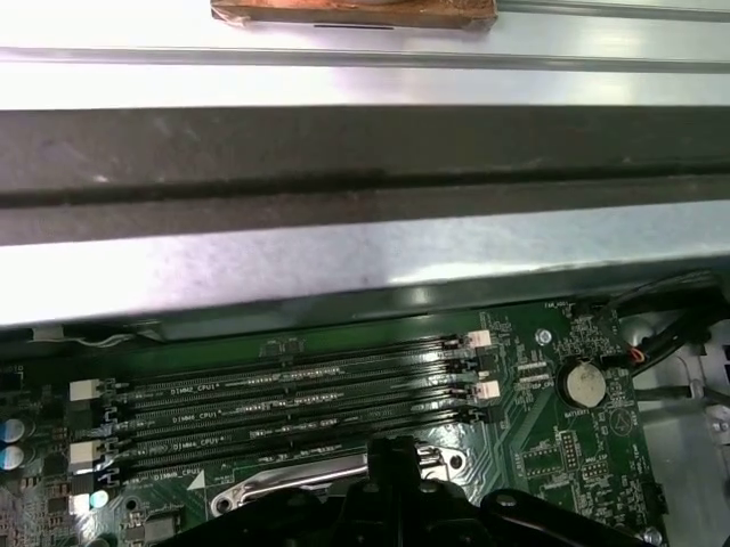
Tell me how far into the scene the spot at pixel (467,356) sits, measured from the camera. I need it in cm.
18.9
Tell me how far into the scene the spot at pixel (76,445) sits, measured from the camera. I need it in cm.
14.9
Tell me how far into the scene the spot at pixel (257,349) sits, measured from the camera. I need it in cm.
18.3
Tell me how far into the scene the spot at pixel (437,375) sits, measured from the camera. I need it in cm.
19.3
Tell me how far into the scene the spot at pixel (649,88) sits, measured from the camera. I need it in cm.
28.2
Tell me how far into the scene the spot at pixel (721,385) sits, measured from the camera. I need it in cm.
23.8
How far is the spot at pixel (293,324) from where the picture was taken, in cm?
18.2
